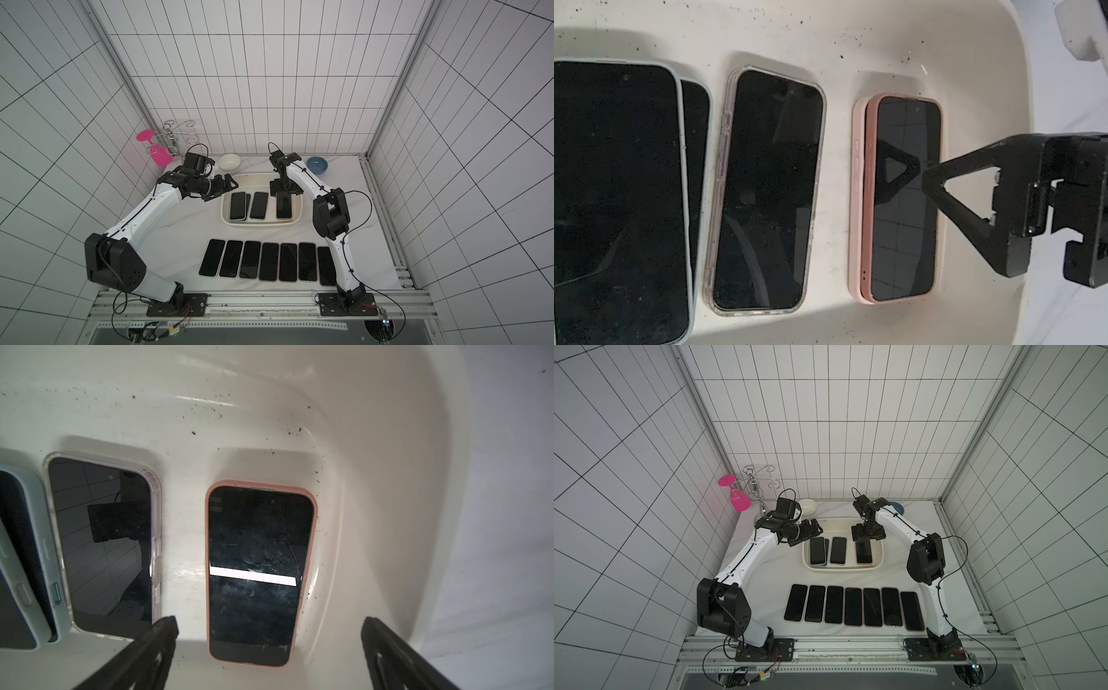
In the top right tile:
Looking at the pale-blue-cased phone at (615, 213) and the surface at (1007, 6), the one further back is the surface at (1007, 6).
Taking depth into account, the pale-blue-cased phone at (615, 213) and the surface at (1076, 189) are 8.9 in apart.
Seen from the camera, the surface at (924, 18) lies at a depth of 14.1 in.
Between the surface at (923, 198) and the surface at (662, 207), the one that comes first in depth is the surface at (662, 207).
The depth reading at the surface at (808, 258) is 12.5 in.
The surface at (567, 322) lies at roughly 8.1 in from the camera.
